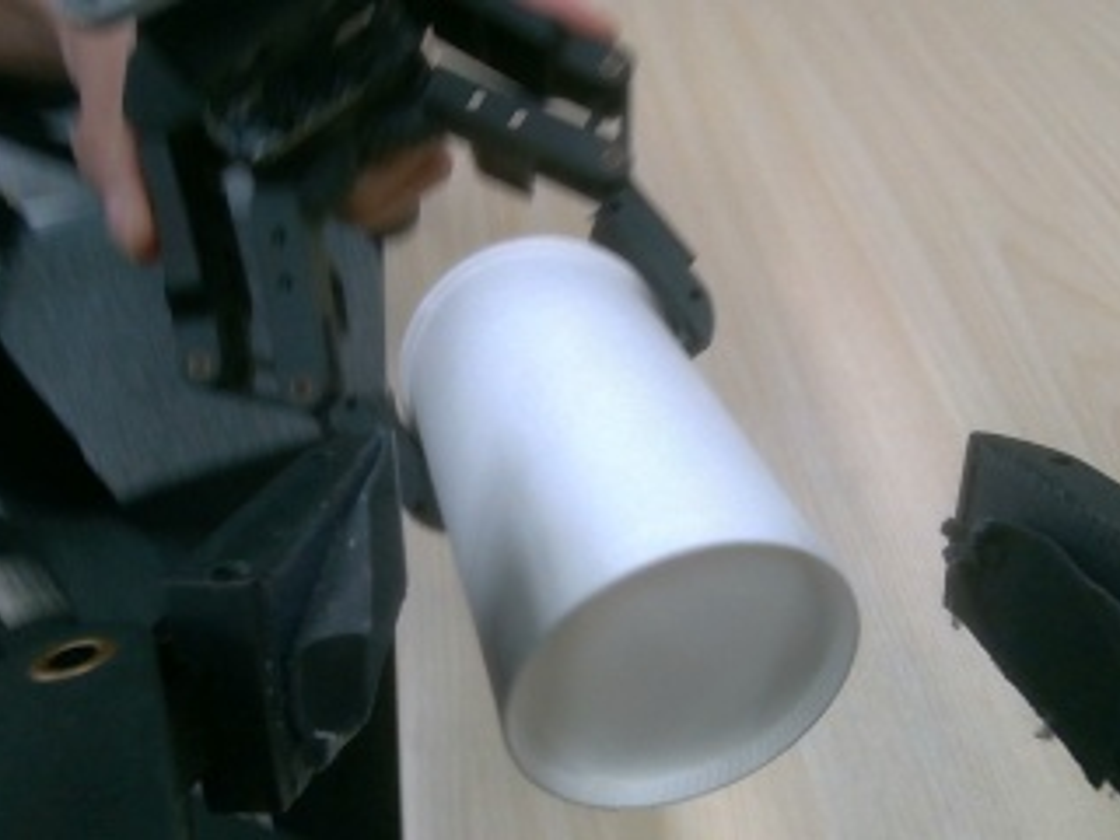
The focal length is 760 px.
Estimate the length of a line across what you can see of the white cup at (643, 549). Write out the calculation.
Physical span: about 11.0 cm
Opposite edges: (549, 241), (715, 786)
Span in pixels = sqrt((715 - 549)^2 + (786 - 241)^2) = 570 px
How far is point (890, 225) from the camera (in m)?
0.302
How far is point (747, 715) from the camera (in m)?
0.124
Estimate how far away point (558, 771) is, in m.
0.117
